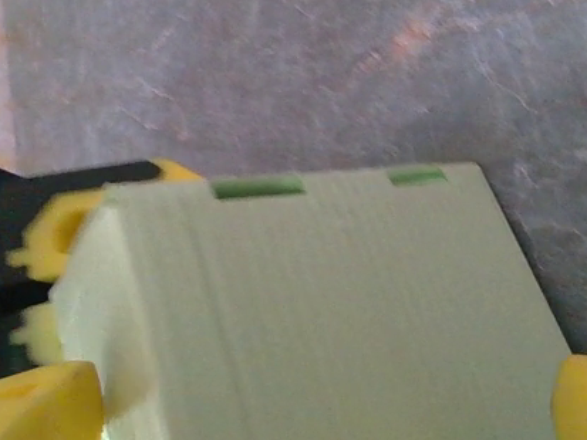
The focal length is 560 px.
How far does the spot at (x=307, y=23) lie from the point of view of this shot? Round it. 19 centimetres
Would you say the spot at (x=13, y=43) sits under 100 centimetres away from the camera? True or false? true
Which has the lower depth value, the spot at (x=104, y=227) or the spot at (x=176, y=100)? the spot at (x=104, y=227)
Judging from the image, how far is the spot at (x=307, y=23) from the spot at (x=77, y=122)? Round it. 29 centimetres
